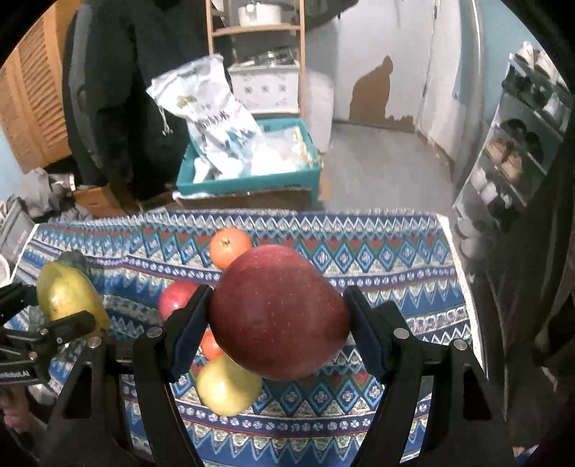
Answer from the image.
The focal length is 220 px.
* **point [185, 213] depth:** 38 centimeters.
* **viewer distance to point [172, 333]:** 7 centimeters.
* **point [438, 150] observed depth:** 121 centimeters.
